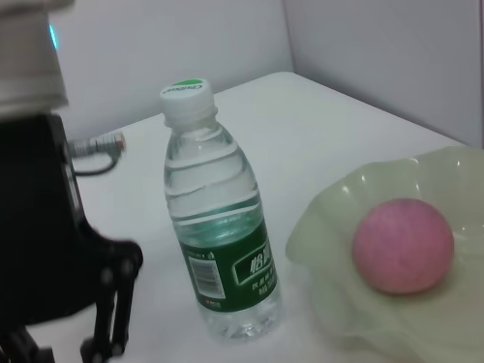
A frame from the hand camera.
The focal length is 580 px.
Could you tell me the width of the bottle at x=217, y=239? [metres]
0.059 m
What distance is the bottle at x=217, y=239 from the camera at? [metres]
0.365 m
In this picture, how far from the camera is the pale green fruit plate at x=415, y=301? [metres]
0.401 m
